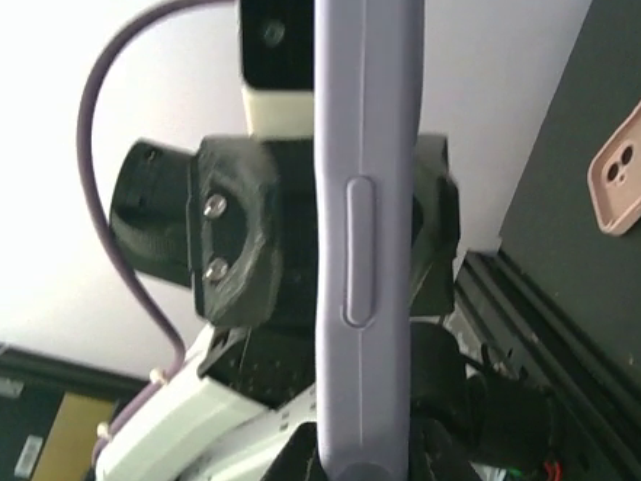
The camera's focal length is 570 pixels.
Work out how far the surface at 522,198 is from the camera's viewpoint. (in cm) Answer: Roughly 58.3 cm from the viewpoint.
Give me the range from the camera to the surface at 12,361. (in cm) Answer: 71.1 cm.
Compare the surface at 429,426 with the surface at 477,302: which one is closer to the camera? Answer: Going with the surface at 429,426.
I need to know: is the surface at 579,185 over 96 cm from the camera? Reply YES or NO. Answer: NO.
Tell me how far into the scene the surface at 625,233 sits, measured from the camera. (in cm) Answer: It's about 38.9 cm away.
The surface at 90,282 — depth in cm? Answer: Its depth is about 70.1 cm.
